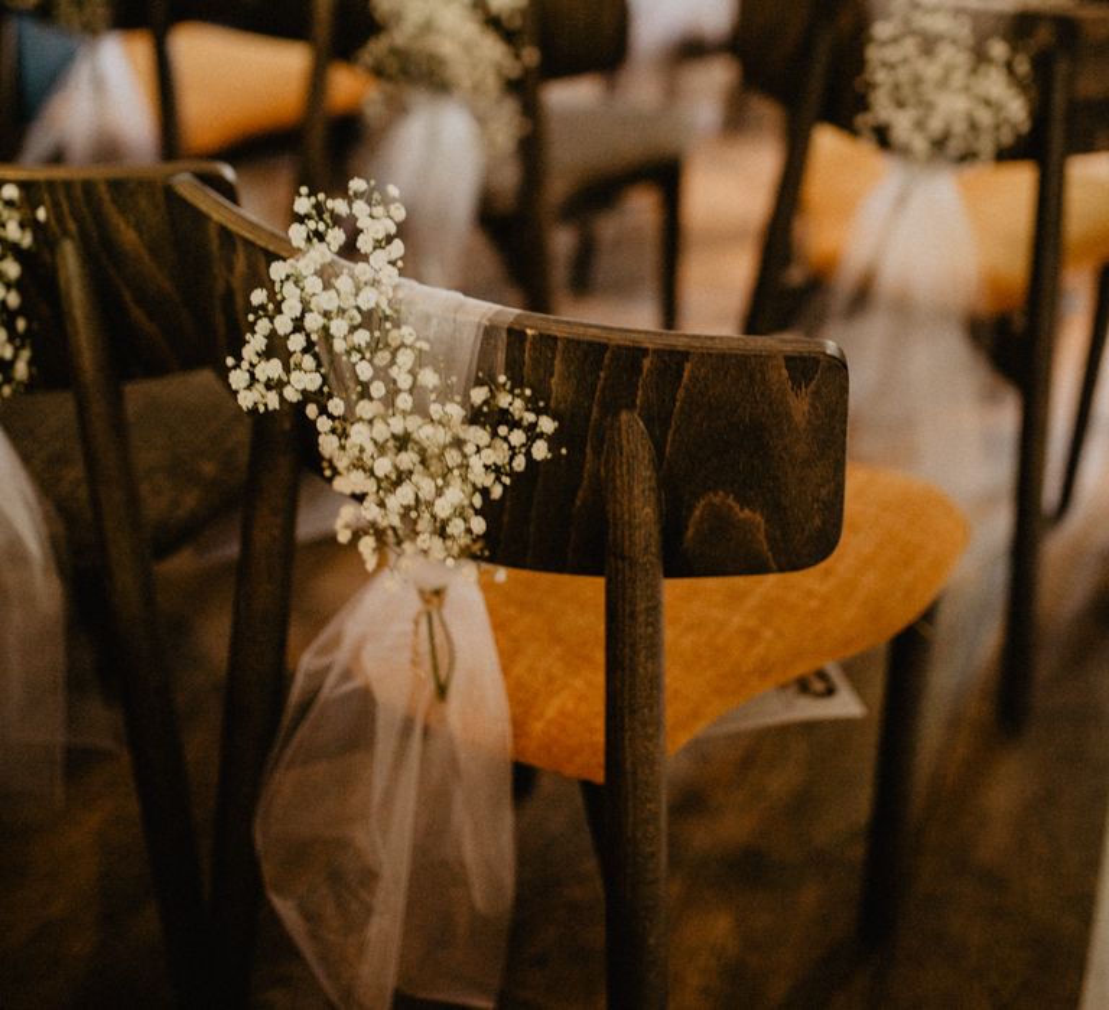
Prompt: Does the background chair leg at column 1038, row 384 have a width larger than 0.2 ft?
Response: No.

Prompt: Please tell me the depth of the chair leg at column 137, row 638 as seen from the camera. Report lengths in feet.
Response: Roughly 5.0 ft.

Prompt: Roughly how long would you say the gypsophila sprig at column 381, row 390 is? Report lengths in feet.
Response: Roughly 0.9 ft.

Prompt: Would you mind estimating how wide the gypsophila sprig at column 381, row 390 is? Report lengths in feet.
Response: Roughly 0.6 ft.

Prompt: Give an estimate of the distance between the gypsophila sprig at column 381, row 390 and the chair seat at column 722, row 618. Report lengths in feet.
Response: Roughly 1.3 ft.

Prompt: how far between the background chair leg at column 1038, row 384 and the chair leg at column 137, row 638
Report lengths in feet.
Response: Roughly 3.1 ft.

